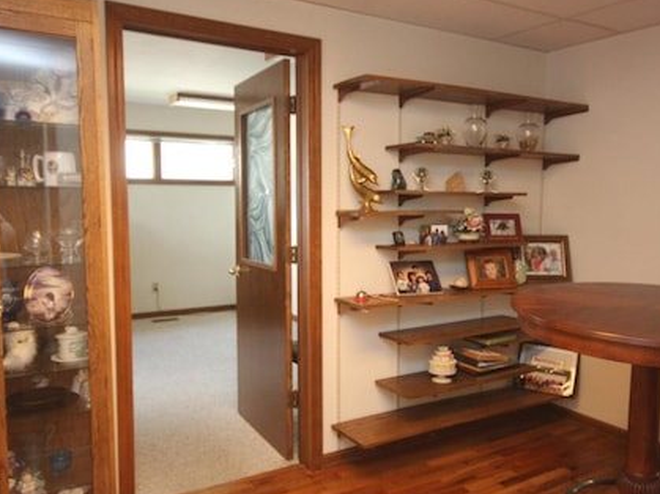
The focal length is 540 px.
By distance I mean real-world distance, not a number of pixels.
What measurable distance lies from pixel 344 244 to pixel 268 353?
81 centimetres

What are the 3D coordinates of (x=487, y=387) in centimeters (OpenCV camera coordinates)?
(102, 91, 343)

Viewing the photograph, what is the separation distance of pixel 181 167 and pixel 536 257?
15.5 feet

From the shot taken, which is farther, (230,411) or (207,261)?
(207,261)

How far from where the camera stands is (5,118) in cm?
194

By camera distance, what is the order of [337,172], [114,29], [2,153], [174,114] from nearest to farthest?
[2,153]
[114,29]
[337,172]
[174,114]

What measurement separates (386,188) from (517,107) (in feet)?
3.42

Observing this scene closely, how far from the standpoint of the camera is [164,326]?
6.21 m

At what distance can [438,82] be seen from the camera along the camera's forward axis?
311 centimetres

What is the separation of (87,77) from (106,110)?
15.4 inches

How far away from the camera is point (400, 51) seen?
2.97 meters

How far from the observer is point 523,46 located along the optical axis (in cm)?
341

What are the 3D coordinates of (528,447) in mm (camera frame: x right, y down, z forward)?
(1147, 1157, 3059)

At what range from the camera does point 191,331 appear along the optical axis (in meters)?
5.99

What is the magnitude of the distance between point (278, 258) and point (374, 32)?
4.37 feet

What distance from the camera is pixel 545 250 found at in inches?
136

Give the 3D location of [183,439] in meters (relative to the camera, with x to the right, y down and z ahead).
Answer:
(-0.87, 1.15, 3.31)

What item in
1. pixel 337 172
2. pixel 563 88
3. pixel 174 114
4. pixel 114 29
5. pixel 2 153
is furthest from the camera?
pixel 174 114

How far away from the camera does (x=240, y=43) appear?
8.39 feet

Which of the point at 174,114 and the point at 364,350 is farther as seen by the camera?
the point at 174,114

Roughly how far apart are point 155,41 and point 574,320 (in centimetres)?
332

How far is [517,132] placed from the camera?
11.1 ft

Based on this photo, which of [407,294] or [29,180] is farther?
[407,294]
